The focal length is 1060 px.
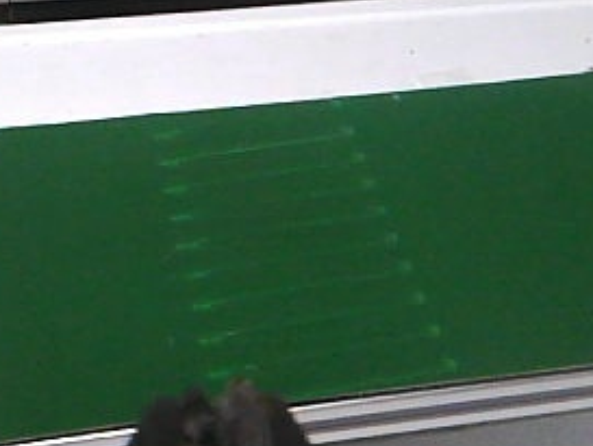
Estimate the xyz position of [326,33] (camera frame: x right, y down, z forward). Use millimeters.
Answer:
(17, -105, 597)

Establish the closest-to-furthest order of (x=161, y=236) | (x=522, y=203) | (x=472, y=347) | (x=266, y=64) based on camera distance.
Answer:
(x=472, y=347)
(x=161, y=236)
(x=522, y=203)
(x=266, y=64)

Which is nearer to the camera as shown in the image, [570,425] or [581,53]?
[570,425]

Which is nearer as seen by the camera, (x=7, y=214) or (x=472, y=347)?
(x=472, y=347)

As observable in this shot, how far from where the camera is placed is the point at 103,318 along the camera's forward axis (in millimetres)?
349

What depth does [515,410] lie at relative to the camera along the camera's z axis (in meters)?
0.357

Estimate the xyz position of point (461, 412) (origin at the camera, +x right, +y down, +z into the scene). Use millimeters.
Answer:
(53, 61, 351)

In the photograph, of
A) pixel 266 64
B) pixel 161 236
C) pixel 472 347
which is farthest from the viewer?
pixel 266 64

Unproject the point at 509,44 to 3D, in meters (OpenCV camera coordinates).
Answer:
(0.117, -0.098, 0.600)

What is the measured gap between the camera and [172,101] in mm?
543

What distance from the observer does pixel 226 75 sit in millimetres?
563

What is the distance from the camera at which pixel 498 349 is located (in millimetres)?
354

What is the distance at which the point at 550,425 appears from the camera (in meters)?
0.422

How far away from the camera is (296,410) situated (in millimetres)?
331

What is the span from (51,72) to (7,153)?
160 millimetres

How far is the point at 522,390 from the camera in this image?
1.146 feet

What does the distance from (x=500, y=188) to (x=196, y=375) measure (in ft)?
0.474

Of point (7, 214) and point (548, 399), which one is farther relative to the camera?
point (7, 214)

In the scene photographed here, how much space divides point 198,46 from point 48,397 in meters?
0.295

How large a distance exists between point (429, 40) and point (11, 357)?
0.343m

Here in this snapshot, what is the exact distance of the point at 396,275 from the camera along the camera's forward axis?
1.227ft

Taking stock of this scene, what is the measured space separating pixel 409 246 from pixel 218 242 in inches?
2.68

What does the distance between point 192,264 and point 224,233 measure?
0.019 meters
